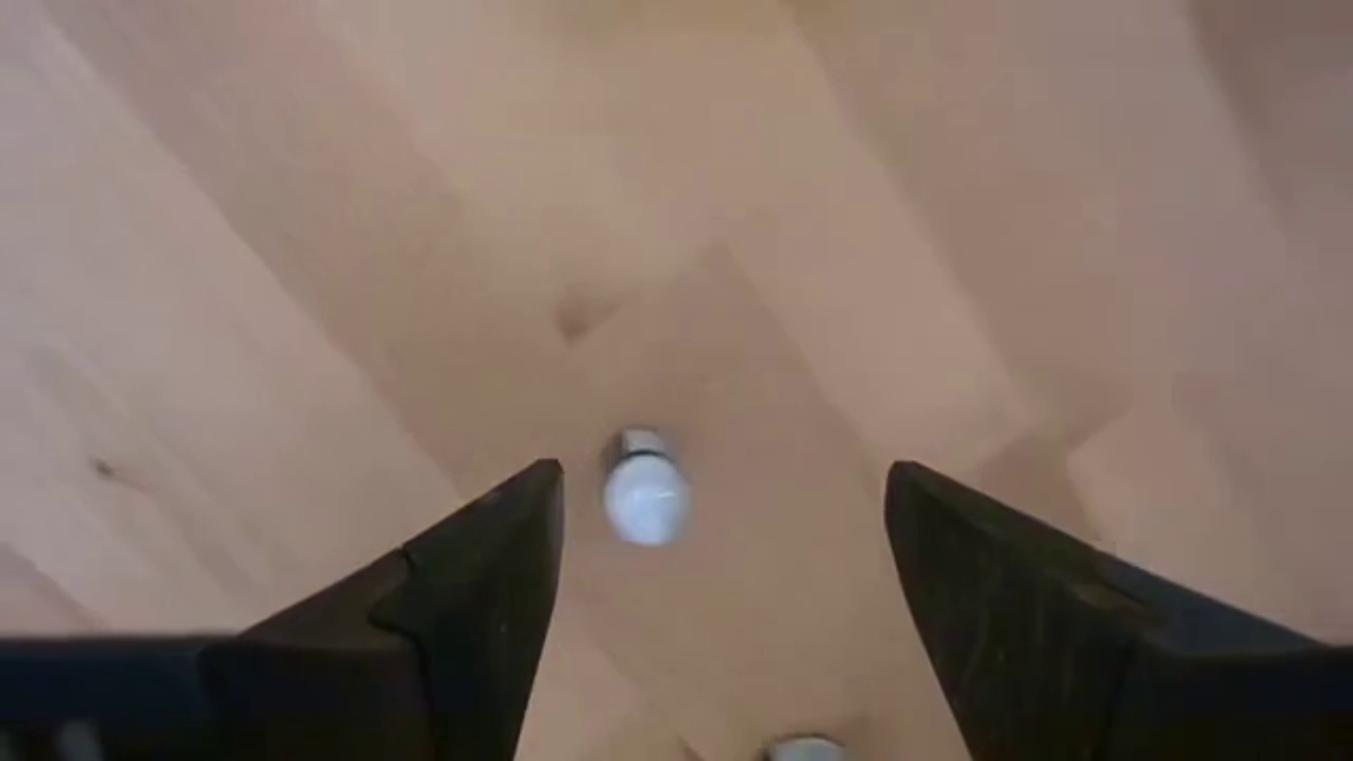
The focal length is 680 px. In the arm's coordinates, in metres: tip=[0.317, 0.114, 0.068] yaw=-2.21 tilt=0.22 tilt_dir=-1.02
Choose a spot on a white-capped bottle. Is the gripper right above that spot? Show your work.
White-capped bottle: pixel (647, 491)
Spot straight below the gripper: (695, 410)
Gap right in the picture ≈ -0.014 m
Gap up in the picture ≈ -0.010 m
Picture right, in the arm's axes = (cos(yaw), sin(yaw)) = (cos(-2.21), sin(-2.21)) = (-0.597, -0.803)
Picture up, in the arm's axes = (-sin(yaw), cos(yaw)) = (0.803, -0.597)
Move = gap right × picture right + gap up × picture up = -0.014 × (-0.597, -0.803) + (-0.010) × (0.803, -0.597) = (0.000, 0.017) m
Target = tip + move = (0.317, 0.114) + (0.000, 0.017) = (0.317, 0.131) m
Distance to move = √(0.000² + 0.017²) = 0.017 m
Lined up (within 0.02 m)? 0.017 < 0.02, so yes
